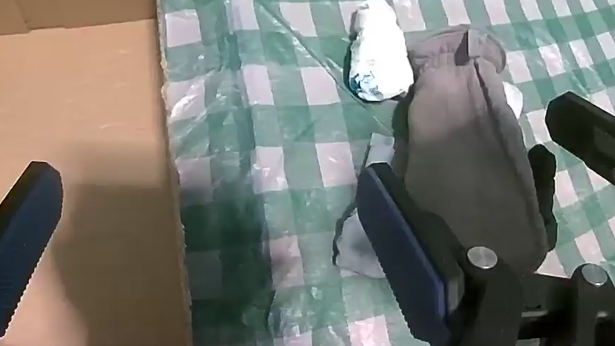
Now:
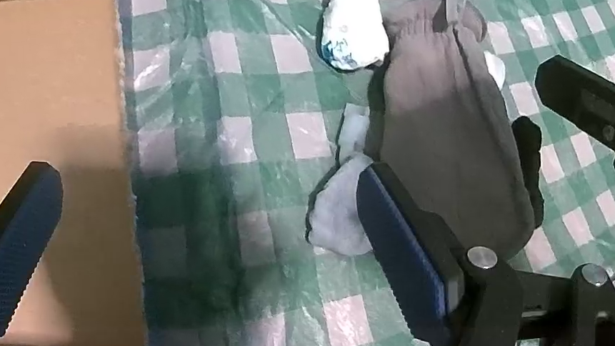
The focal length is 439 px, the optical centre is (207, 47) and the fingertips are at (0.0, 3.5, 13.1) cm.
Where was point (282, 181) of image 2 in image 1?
[311, 207]
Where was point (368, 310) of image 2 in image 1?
[390, 328]
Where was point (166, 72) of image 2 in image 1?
[201, 103]
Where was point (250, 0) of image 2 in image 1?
[281, 33]
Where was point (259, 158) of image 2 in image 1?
[290, 186]
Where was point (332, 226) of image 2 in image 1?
[358, 250]
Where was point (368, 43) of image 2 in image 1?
[394, 76]
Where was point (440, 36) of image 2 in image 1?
[462, 69]
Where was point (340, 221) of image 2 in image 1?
[366, 246]
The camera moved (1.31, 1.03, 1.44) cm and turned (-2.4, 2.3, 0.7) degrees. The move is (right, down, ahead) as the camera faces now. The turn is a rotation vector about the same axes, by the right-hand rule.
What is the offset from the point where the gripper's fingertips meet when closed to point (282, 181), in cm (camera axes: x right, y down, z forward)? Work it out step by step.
Same point in image 1: (311, 207)
Lens distortion: too large to triangulate
Estimated depth ≈ 28.6 cm
Right of the camera ≈ 5.1 cm
Down from the camera ≈ 9.1 cm
Offset = (right, down, depth) − fingertips = (5.1, 9.1, 28.6) − (0.0, 3.5, 13.1) = (5.1, 5.6, 15.5) cm
Is that point where the fingertips would close? no
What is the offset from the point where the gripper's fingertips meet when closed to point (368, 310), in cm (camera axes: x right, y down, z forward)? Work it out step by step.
Same point in image 1: (390, 328)
Lens distortion: too large to triangulate
Estimated depth ≈ 24.0 cm
Right of the camera ≈ 10.8 cm
Down from the camera ≈ 17.5 cm
Offset = (right, down, depth) − fingertips = (10.8, 17.5, 24.0) − (0.0, 3.5, 13.1) = (10.8, 14.0, 10.9) cm
Is that point where the fingertips would close? no
